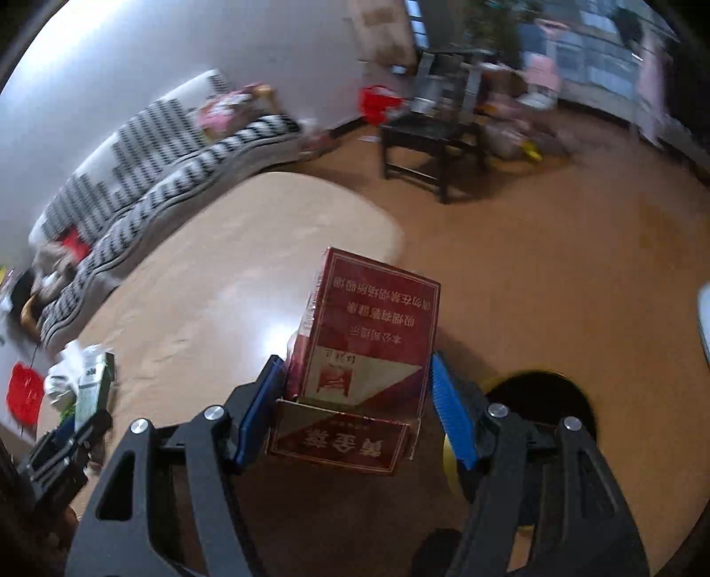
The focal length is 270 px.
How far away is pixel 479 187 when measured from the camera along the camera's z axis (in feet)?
3.48

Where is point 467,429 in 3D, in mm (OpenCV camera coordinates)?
(33, 41, 68)

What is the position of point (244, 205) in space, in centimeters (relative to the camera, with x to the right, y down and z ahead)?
(-23.0, -17.5, 50.6)

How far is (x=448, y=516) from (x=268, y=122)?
4.706ft

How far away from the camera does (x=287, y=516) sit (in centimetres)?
47.5

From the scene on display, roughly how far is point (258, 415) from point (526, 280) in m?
0.85

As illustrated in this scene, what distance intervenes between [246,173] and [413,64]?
186.9cm

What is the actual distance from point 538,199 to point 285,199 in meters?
1.04

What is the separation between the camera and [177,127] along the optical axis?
3.467ft

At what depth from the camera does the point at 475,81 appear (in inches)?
32.16

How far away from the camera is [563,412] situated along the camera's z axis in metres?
0.31

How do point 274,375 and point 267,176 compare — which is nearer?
point 274,375

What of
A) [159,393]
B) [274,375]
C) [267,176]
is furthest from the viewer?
[267,176]

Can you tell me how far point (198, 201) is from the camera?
2.922 ft

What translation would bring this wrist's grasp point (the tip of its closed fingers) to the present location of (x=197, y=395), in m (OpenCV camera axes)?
(-0.173, 0.077, 0.114)

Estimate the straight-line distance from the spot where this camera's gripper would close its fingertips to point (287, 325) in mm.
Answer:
159

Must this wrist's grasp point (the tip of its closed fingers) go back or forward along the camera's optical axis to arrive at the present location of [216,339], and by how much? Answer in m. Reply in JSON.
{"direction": "forward", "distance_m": 0.158}

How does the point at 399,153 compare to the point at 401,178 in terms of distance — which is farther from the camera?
the point at 399,153

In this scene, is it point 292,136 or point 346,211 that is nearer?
point 346,211

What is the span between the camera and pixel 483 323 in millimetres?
677

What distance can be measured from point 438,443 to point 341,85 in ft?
7.49

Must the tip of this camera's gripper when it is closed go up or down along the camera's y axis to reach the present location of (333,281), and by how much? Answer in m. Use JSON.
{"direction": "up", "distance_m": 0.040}

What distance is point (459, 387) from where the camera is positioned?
0.09 metres

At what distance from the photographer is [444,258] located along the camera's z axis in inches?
33.85

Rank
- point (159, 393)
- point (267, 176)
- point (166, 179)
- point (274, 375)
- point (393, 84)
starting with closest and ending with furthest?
point (274, 375) < point (159, 393) < point (267, 176) < point (166, 179) < point (393, 84)

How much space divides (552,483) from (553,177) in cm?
145.5

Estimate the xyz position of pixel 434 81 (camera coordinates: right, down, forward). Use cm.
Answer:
(39.4, -105.2, 103.2)
